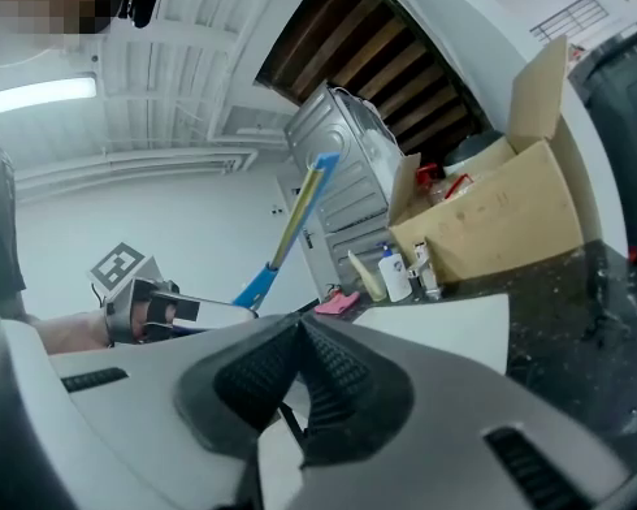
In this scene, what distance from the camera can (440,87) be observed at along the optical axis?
134.5 centimetres

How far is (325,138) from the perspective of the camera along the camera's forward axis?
1.01 m

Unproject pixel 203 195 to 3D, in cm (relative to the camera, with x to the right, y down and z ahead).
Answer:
(-143.5, -70.6, 212.3)

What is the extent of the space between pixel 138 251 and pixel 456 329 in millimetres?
609

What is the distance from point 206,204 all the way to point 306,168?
63.91 inches

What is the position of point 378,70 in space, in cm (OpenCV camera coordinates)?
(60.6, -164.1, 129.7)

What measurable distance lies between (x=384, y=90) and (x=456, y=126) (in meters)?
1.03

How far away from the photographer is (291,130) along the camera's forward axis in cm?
115.4

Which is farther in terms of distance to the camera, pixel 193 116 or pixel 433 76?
pixel 193 116

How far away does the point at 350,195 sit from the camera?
1.03 m

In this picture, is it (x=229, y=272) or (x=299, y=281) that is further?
(x=299, y=281)

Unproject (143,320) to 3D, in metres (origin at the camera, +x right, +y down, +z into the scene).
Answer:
(-0.163, 0.070, 0.146)

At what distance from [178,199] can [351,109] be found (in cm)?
211.2

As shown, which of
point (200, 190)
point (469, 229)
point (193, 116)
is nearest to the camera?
point (469, 229)

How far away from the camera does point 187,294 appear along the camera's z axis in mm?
1840

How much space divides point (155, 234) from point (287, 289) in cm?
175.4

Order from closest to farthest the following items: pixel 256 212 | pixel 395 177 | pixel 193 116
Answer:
pixel 395 177 → pixel 193 116 → pixel 256 212

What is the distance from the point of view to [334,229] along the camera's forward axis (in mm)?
1187

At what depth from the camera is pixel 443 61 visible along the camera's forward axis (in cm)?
108.3

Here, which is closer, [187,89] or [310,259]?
[187,89]

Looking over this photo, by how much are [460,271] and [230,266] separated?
2.22 meters

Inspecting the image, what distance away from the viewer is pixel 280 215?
9.223 feet

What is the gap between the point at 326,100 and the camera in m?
0.91
